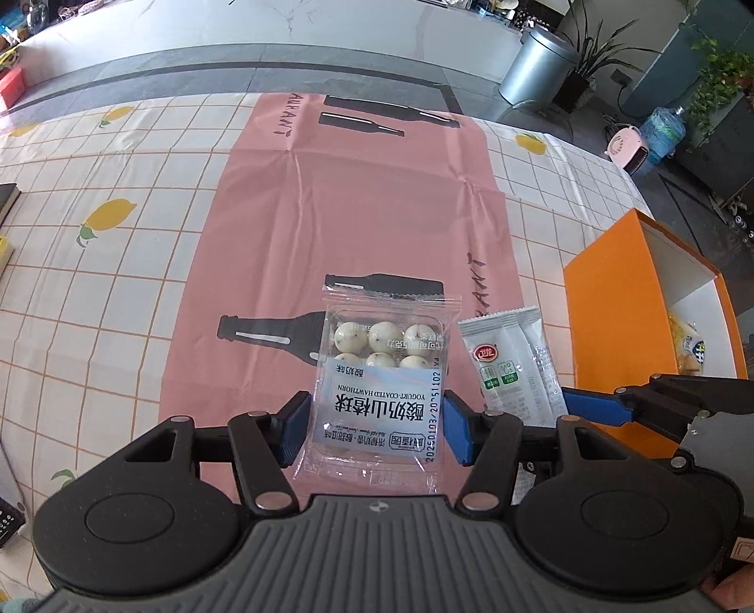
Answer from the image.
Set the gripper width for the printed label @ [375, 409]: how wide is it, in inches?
1.4 in
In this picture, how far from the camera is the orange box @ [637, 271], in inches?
9.4 in
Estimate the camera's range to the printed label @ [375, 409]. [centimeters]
14.1 cm
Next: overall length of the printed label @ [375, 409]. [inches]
2.0 in
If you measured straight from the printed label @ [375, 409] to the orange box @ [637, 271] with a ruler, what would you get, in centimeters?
25.5 cm
